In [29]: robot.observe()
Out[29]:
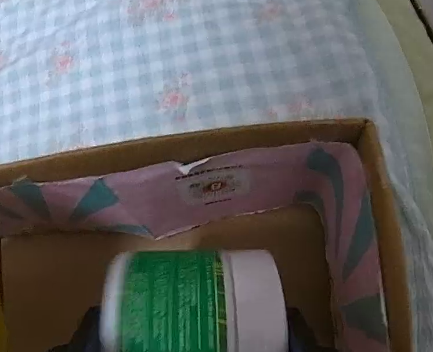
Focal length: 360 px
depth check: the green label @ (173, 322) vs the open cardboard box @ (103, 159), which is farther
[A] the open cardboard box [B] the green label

[A] the open cardboard box

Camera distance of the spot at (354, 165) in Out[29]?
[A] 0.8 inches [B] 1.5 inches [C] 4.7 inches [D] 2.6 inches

[C] 4.7 inches

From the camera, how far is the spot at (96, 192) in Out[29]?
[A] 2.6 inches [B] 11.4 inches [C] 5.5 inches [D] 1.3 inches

[C] 5.5 inches

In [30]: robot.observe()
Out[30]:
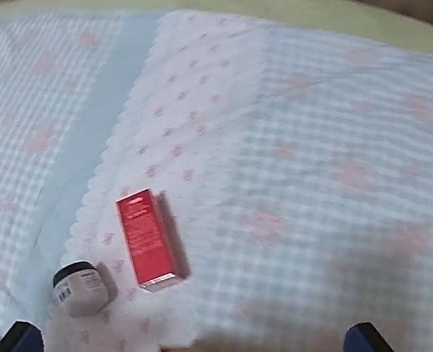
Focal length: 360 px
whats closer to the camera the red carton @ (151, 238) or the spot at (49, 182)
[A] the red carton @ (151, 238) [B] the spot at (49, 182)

[A] the red carton @ (151, 238)

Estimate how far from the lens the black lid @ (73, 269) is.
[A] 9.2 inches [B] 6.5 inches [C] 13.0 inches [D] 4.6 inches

[C] 13.0 inches

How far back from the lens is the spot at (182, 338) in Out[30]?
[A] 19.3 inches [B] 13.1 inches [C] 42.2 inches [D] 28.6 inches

[B] 13.1 inches

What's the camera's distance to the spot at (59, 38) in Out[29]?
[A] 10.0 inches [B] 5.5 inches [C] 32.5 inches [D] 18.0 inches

[A] 10.0 inches

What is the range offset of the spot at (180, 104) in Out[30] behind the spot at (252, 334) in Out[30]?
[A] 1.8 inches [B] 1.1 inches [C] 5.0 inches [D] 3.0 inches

[C] 5.0 inches

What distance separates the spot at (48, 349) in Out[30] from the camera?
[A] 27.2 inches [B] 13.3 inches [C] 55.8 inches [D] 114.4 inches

[B] 13.3 inches

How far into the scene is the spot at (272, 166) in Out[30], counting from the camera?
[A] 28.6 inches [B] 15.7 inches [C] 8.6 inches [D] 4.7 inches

[B] 15.7 inches

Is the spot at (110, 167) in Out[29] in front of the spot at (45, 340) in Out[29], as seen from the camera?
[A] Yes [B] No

[A] Yes

